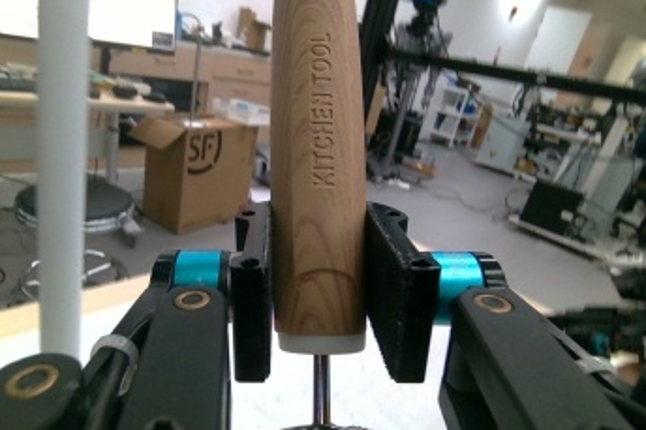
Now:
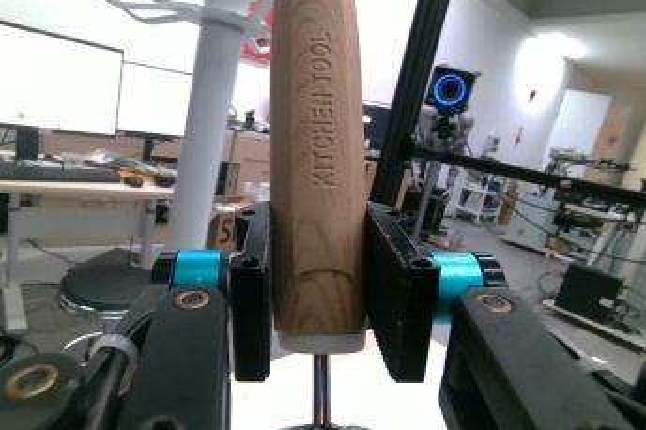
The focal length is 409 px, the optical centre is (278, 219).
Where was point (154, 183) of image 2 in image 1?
[114, 95]
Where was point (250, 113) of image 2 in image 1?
[217, 26]
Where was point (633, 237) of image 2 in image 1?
[598, 154]
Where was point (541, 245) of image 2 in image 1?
[511, 166]
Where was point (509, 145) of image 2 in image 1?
hidden
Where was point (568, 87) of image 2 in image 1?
[549, 3]
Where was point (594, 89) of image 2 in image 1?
[575, 5]
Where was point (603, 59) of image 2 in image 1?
out of view
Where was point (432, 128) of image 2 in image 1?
[408, 27]
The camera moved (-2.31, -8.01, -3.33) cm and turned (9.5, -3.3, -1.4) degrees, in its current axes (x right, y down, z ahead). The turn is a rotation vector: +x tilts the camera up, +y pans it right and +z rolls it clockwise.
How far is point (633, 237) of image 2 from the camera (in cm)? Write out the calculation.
Match in image 1: (598, 154)
Lens distortion: small
With the camera's turn undone = (598, 154) rotated by (-9.5, 3.3, 1.4) degrees = (635, 229)
Shift in y = 229 - 237 = -8 px, too small to triangulate
Depth ≈ 315.1 cm
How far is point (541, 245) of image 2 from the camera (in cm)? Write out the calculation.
Match in image 1: (511, 166)
Lens distortion: small
With the camera's turn undone = (511, 166) rotated by (-9.5, 3.3, 1.4) degrees = (542, 240)
Shift in y = 240 - 245 = -5 px, too small to triangulate
Depth ≈ 555.6 cm
